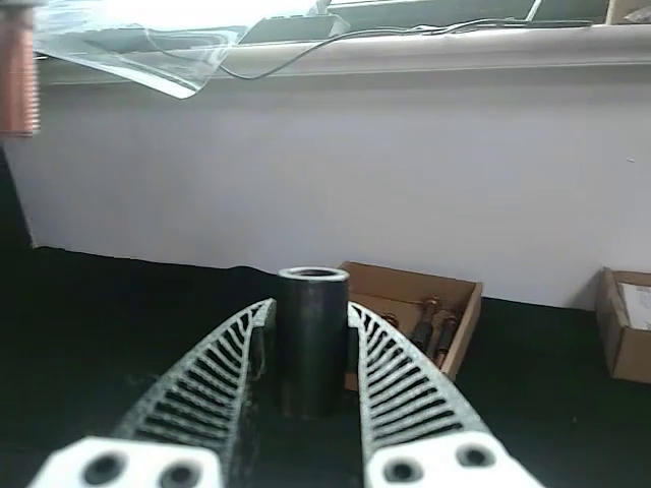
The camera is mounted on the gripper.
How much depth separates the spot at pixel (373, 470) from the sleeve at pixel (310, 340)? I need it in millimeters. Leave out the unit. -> 47
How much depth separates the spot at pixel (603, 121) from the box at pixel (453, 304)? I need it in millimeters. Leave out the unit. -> 90
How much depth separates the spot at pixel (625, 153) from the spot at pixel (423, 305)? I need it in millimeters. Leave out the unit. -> 97
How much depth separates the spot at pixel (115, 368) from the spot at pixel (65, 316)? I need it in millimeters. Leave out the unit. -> 108
